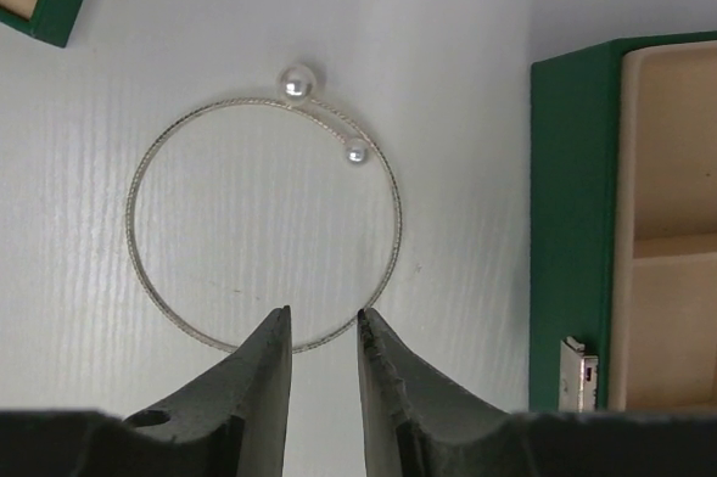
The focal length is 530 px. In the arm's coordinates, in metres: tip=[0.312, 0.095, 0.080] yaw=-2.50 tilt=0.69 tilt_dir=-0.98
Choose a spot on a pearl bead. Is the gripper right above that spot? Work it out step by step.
Pearl bead: at (297, 80)
Where the gripper would land: (317, 264)
Gap right in the image ≈ -0.008 m
Gap up in the image ≈ 0.072 m
Image right, in the arm's axes = (cos(yaw), sin(yaw)) = (cos(-2.50), sin(-2.50)) = (-0.801, -0.598)
Image up, in the arm's axes = (-sin(yaw), cos(yaw)) = (0.598, -0.801)
Move = gap right × image right + gap up × image up = -0.008 × (-0.801, -0.598) + 0.072 × (0.598, -0.801) = (0.049, -0.053) m
Goal = tip + move = (0.312, 0.095) + (0.049, -0.053) = (0.361, 0.042) m
Length of the move = √(0.049² + (-0.053)²) = 0.072 m
Lined up (within 0.02 m)? 0.072 ≥ 0.02, so no
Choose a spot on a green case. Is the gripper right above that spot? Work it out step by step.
Green case: at (576, 79)
Where the gripper would land: (317, 264)
Gap right in the image ≈ 0.084 m
Gap up in the image ≈ 0.069 m
Image right, in the arm's axes = (cos(yaw), sin(yaw)) = (cos(-2.50), sin(-2.50)) = (-0.801, -0.598)
Image up, in the arm's axes = (-sin(yaw), cos(yaw)) = (0.598, -0.801)
Move = gap right × image right + gap up × image up = 0.084 × (-0.801, -0.598) + 0.069 × (0.598, -0.801) = (-0.026, -0.106) m
Goal = tip + move = (0.312, 0.095) + (-0.026, -0.106) = (0.286, -0.011) m
Length of the move = √((-0.026)² + (-0.106)²) = 0.109 m
Lined up (within 0.02 m)? 0.109 ≥ 0.02, so no
